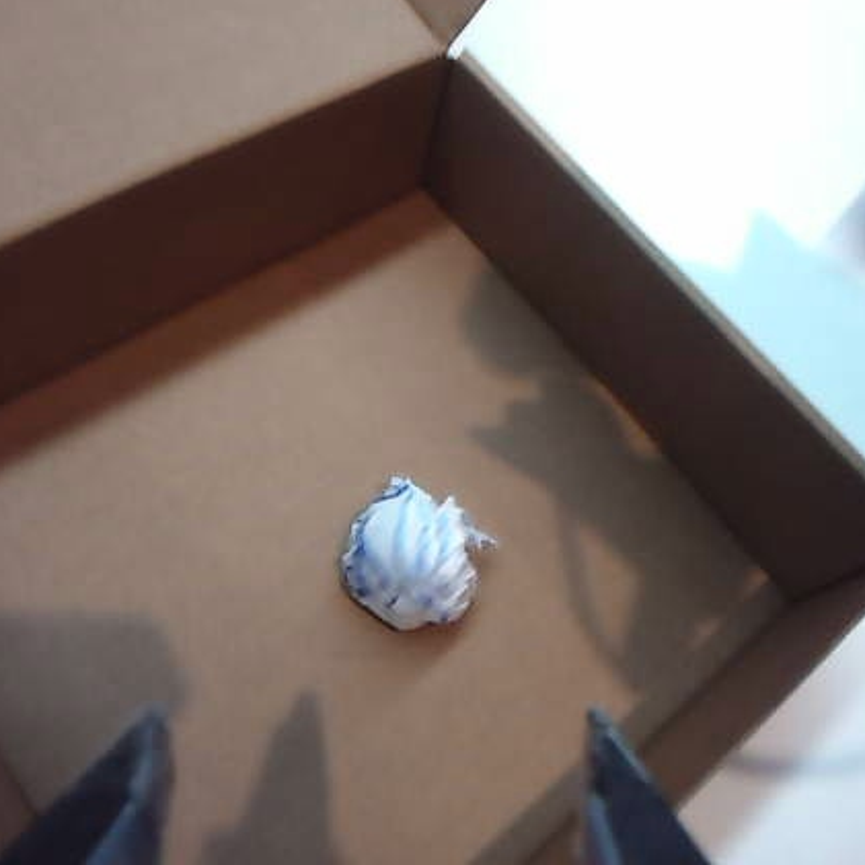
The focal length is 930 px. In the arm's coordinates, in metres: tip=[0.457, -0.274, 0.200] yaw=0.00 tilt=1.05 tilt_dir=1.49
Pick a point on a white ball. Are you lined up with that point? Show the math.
White ball: at (411, 559)
Going straight down, the gripper lands at: (325, 858)
Offset right in the picture ≈ 0.014 m
Offset up in the picture ≈ 0.066 m
Picture right, in the arm's axes = (cos(yaw), sin(yaw)) = (cos(0.00), sin(0.00)) = (1.000, 0.000)
Picture up, in the arm's axes = (-sin(yaw), cos(yaw)) = (0.000, 1.000)
Move = offset right × picture right + offset up × picture up = 0.014 × (1.000, 0.000) + 0.066 × (0.000, 1.000) = (0.014, 0.066) m
Target = tip + move = (0.457, -0.274) + (0.014, 0.066) = (0.471, -0.208) m
Length of the move = √(0.014² + 0.066²) = 0.067 m
Lined up (within 0.02 m)? 0.067 ≥ 0.02, so no
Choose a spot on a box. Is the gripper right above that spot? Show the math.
Box: at (409, 148)
Going straight down, the gripper lands at: (325, 858)
Offset right in the picture ≈ 0.006 m
Offset up in the picture ≈ 0.202 m
Picture right, in the arm's axes = (cos(yaw), sin(yaw)) = (cos(0.00), sin(0.00)) = (1.000, 0.000)
Picture up, in the arm's axes = (-sin(yaw), cos(yaw)) = (0.000, 1.000)
Move = offset right × picture right + offset up × picture up = 0.006 × (1.000, 0.000) + 0.202 × (0.000, 1.000) = (0.006, 0.202) m
Target = tip + move = (0.457, -0.274) + (0.006, 0.202) = (0.463, -0.072) m
Length of the move = √(0.006² + 0.202²) = 0.202 m
Lined up (within 0.02 m)? 0.202 ≥ 0.02, so no
